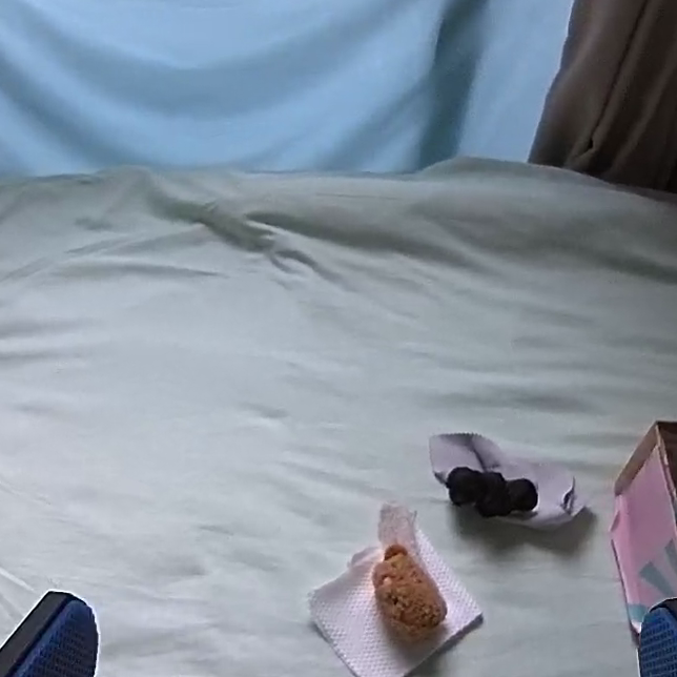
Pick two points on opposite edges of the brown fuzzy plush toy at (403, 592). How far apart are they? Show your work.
True span ≈ 6.6 cm
Edges: (379, 560), (432, 631)
Span in pixels = √((432 - 379)² + (631 - 560)²) = 89 px
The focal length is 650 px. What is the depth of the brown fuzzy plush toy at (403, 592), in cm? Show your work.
Depth = focal length × true span / span in pixels = 650 × 6.6 / 89 = 48.2 cm
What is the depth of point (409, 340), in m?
0.674
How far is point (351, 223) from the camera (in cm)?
73.8
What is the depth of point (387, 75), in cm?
95.6
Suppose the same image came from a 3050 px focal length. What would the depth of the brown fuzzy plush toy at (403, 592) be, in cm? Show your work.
Depth = focal length × true span / span in pixels = 3050 × 6.6 / 89 = 226.2 cm
